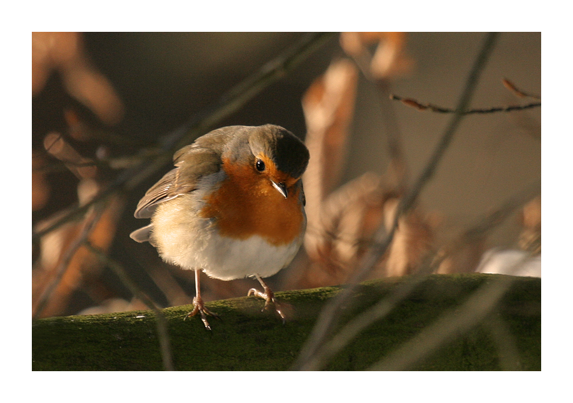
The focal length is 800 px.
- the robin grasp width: 3.3in
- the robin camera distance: 17.0in
